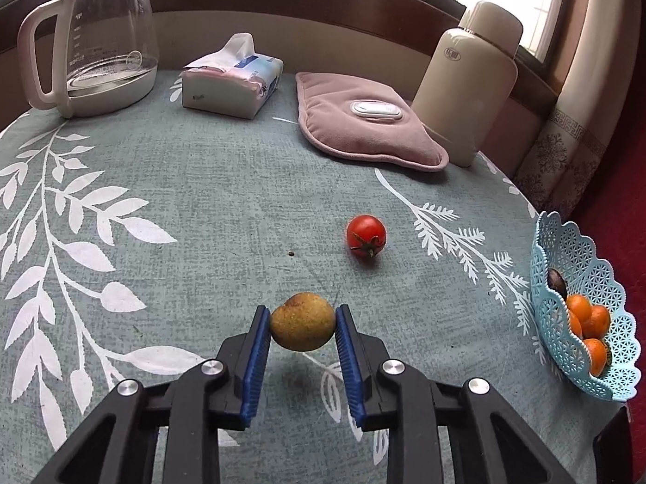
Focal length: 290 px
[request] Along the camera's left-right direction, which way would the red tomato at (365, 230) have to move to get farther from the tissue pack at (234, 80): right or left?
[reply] Right.
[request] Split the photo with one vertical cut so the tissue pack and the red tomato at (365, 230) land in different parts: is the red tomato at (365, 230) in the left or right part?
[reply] Right.
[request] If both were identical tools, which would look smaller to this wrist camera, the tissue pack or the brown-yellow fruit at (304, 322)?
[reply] The tissue pack.
